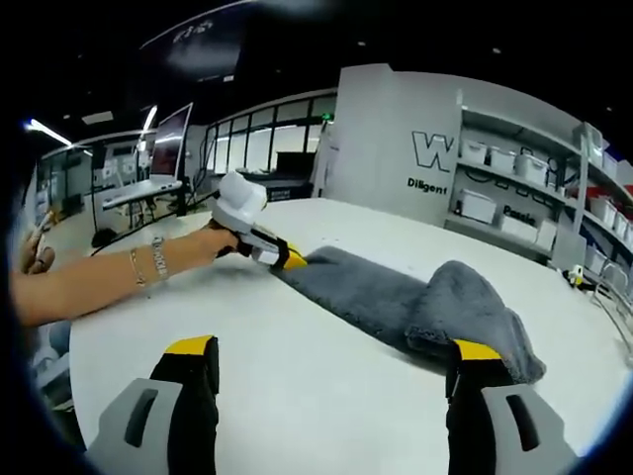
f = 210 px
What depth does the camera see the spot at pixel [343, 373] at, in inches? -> Approximately 7.1 in
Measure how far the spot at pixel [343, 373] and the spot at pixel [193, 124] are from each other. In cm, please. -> Approximately 722.2 cm
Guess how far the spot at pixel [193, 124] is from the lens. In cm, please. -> Approximately 463.0 cm
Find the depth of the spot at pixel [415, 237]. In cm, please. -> Approximately 68.9 cm
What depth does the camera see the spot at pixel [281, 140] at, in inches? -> Approximately 156.7 in
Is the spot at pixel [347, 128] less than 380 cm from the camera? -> Yep
